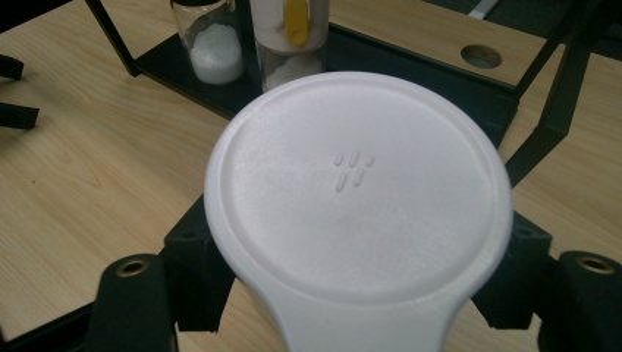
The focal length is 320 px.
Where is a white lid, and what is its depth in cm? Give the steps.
Location: (360, 198)
Opposite edges: (207, 211), (511, 211)
Apparent span = 511 − 207 = 304 px
Physical span ≈ 6.2 cm
Depth = focal length × physical span / apparent span = 320 × 6.2 / 304 = 6.5 cm
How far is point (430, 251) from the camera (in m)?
0.060
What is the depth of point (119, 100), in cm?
35.4
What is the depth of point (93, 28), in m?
0.434
